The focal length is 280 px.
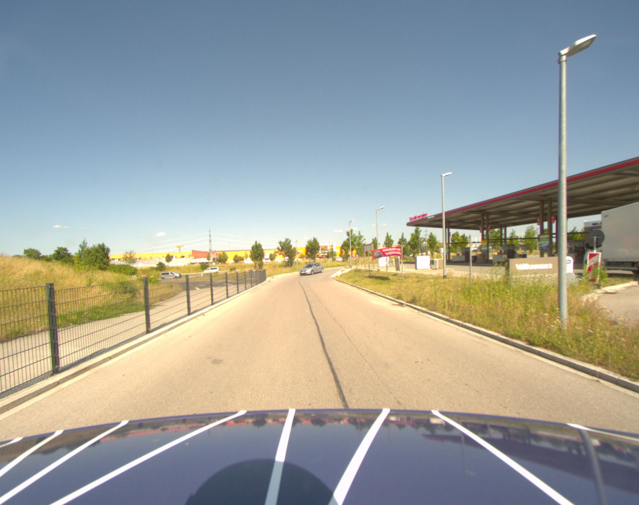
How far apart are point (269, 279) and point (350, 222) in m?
11.5

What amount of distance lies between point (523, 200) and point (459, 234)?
102 feet

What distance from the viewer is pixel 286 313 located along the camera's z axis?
31.8ft

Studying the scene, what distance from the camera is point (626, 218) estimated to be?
13090 mm

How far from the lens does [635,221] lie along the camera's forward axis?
12538 millimetres

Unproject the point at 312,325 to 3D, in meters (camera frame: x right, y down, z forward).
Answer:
(-0.22, 2.07, 7.81)

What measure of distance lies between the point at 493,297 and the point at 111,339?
10.6 m

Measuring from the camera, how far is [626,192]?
2449 centimetres

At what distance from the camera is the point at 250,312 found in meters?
10.1

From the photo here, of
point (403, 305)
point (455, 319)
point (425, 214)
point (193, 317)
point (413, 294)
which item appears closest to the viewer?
point (455, 319)

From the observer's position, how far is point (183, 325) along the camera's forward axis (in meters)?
7.62

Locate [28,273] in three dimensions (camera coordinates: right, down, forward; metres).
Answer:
(-16.64, 1.18, 14.29)

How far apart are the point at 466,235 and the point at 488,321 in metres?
64.8

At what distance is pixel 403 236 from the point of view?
62622 millimetres

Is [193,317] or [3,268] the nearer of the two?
[193,317]

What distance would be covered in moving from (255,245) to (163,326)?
37.9m

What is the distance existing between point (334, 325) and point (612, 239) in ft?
47.1

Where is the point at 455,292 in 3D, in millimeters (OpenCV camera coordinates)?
(5359, 1623, 11652)

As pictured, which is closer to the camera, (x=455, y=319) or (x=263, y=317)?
(x=455, y=319)

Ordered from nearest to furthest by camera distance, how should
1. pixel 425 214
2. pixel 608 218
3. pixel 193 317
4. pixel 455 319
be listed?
pixel 455 319
pixel 193 317
pixel 608 218
pixel 425 214

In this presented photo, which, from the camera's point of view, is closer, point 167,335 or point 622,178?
point 167,335

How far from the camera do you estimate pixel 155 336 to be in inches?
251

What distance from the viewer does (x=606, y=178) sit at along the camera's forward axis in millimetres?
20983
